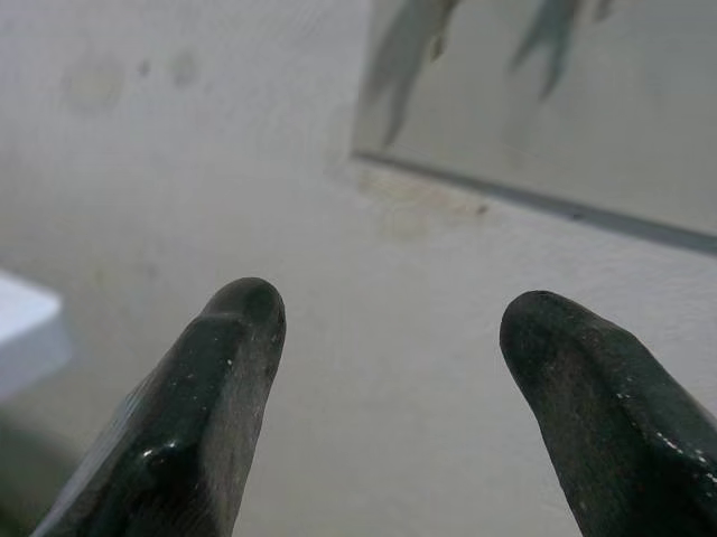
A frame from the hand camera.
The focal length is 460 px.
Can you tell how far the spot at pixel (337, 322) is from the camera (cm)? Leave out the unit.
38.7
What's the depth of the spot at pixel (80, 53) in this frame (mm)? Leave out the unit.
401
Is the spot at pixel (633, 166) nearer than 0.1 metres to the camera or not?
nope
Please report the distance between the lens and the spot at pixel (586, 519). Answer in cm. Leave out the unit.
7.2
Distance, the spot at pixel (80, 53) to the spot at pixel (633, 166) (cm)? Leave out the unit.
44.9
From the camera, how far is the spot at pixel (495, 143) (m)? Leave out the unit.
0.280
